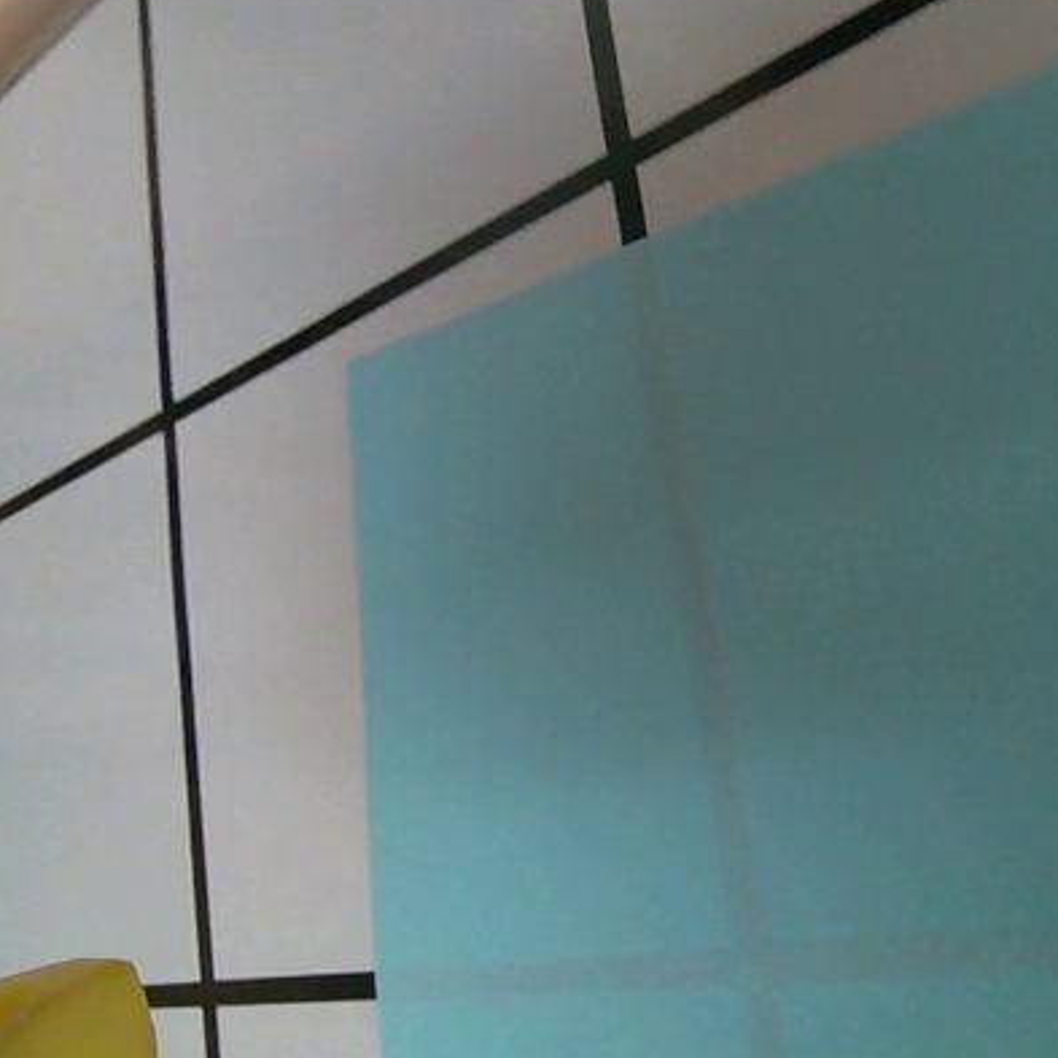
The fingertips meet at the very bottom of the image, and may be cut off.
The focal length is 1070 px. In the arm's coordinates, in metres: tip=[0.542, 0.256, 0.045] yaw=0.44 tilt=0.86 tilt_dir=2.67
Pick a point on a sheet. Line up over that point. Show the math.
Sheet: pixel (897, 639)
Spot straight below the gripper: (770, 971)
Gap right in the image ~ 0.017 m
Gap up in the image ~ 0.034 m
Image right, in the arm's axes = (cos(yaw), sin(yaw)) = (cos(0.44), sin(0.44)) = (0.905, 0.426)
Image up, in the arm's axes = (-sin(yaw), cos(yaw)) = (-0.426, 0.905)
Move = gap right * image right + gap up * image up = 0.017 * (0.905, 0.426) + 0.034 * (-0.426, 0.905) = (0.001, 0.038) m
Target = tip + move = (0.542, 0.256) + (0.001, 0.038) = (0.543, 0.294) m
Distance to move = sqrt(0.001**2 + 0.038**2) = 0.038 m
Lined up already (within 0.02 m)? 0.038 >= 0.02, so no
